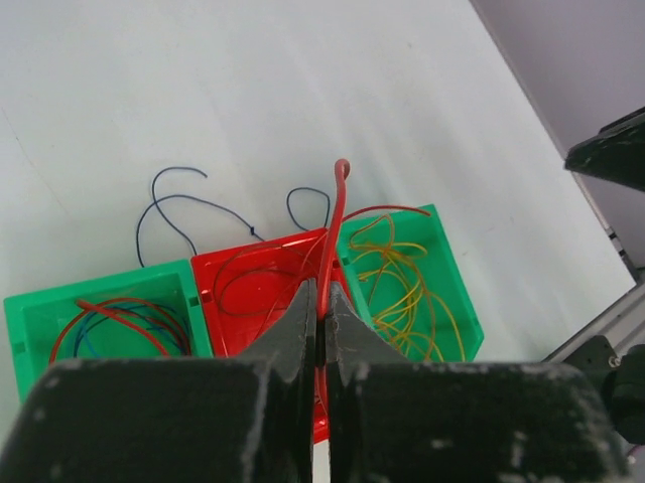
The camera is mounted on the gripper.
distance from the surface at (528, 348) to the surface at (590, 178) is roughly 13 inches
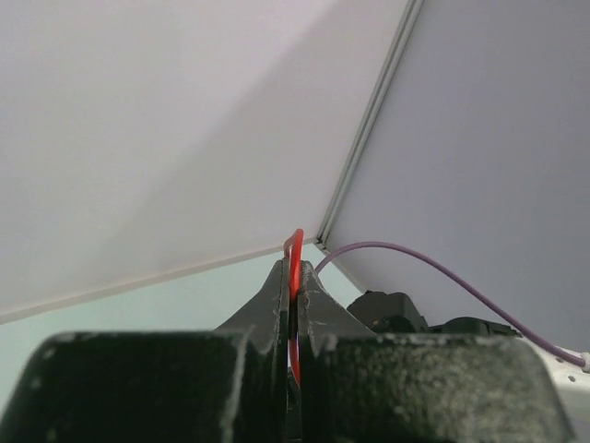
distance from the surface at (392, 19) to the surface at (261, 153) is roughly 17 inches
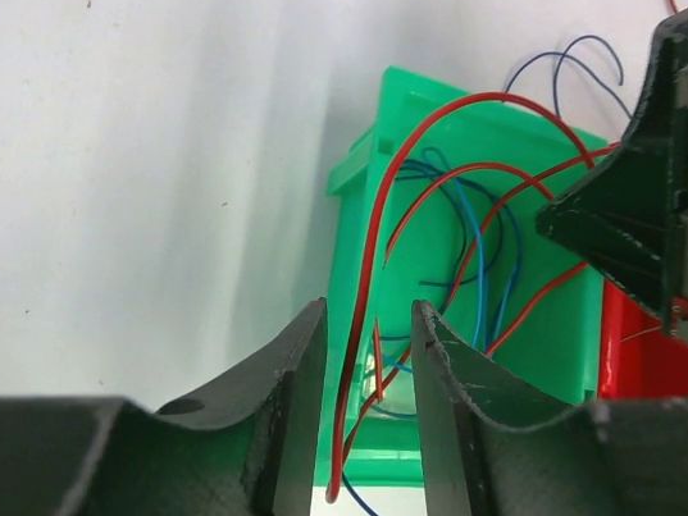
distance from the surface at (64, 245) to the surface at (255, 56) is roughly 5 inches
